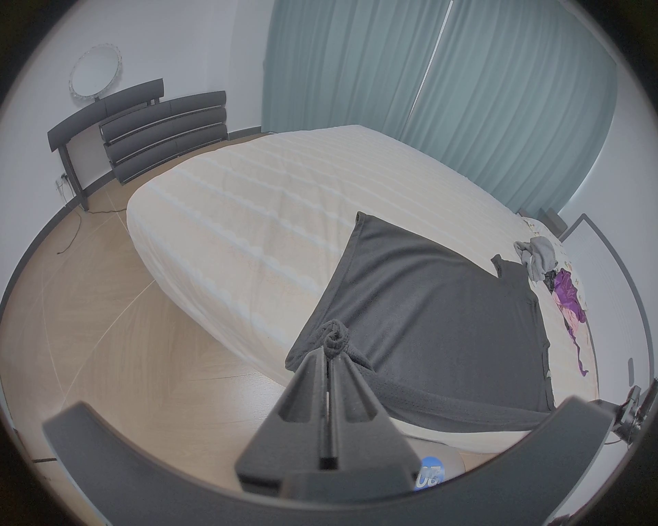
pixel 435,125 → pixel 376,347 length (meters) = 1.754
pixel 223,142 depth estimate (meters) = 1.509
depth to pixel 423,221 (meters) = 0.399
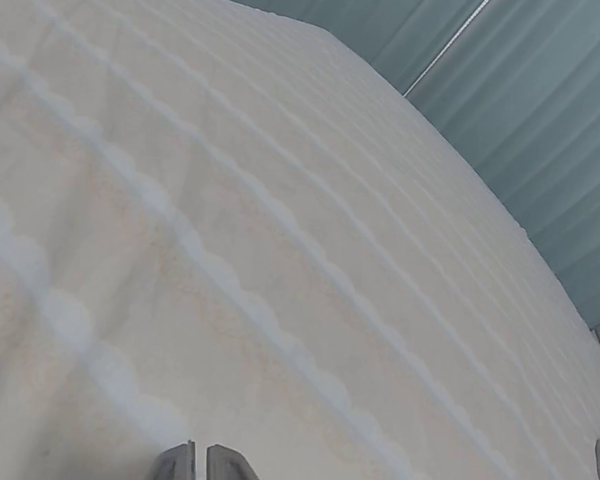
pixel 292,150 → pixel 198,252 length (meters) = 0.170
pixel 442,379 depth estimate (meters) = 0.255
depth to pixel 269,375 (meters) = 0.160
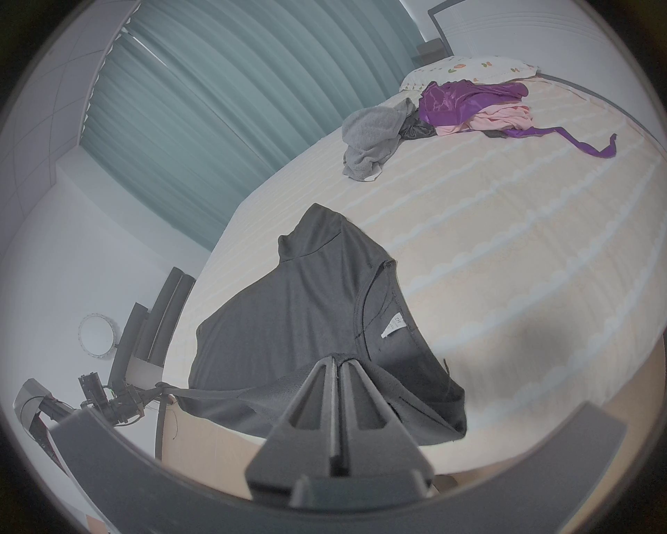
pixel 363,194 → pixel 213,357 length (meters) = 0.528
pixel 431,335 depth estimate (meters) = 0.165
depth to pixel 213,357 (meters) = 0.367
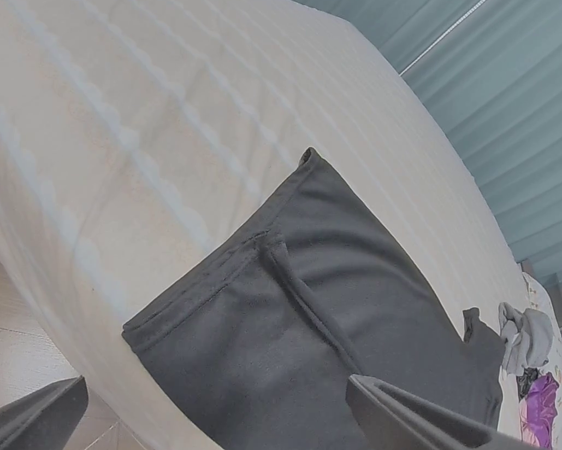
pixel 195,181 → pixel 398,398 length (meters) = 0.198
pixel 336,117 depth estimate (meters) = 0.448
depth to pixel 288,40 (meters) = 0.510
